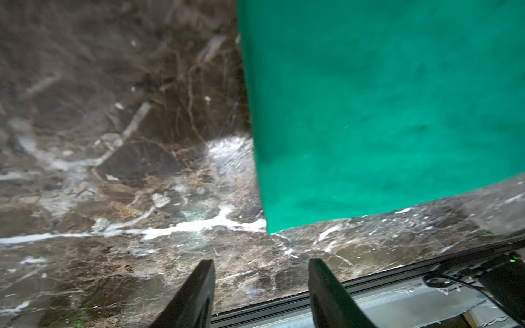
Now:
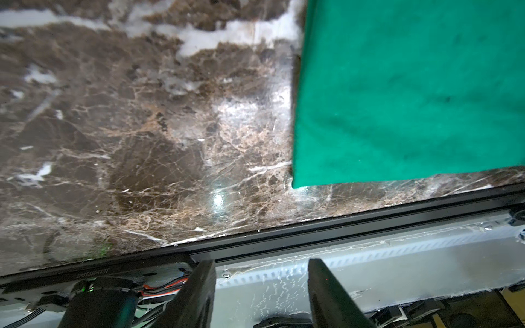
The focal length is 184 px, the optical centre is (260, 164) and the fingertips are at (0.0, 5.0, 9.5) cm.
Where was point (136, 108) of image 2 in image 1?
[108, 265]
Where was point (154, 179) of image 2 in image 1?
[121, 297]
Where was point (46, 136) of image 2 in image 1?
[30, 287]
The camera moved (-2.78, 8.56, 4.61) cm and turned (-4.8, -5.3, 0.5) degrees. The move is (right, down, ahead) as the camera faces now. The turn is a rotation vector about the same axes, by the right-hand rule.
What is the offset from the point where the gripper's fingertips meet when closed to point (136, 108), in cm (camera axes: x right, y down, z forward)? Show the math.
Same point in image 1: (108, 265)
Lens distortion: small, but non-square pixels can throw off triangulation
Estimated depth ≈ 10.1 cm
Right of the camera ≈ -6.8 cm
Down from the camera ≈ -2.9 cm
From the fingertips = (right, down, depth) − fingertips = (-6.8, -2.9, 10.1) − (0.0, 5.0, 9.5) = (-6.8, -7.9, 0.6) cm
Would the fingertips close on that exact spot? no
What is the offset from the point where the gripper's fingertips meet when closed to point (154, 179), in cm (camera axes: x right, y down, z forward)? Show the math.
Same point in image 1: (121, 297)
Lens distortion: small, but non-square pixels can throw off triangulation
Estimated depth ≈ 13.4 cm
Right of the camera = (x − centre x) × depth ÷ focal length = (154 − 260) × 13.4 ÷ 184 = -7.7 cm
Down from the camera = (y − centre y) × depth ÷ focal length = (179 − 164) × 13.4 ÷ 184 = 1.1 cm
From the fingertips = (right, down, depth) − fingertips = (-7.7, 1.1, 13.4) − (0.0, 5.0, 9.5) = (-7.7, -3.9, 3.9) cm
Would the fingertips close on that exact spot? no
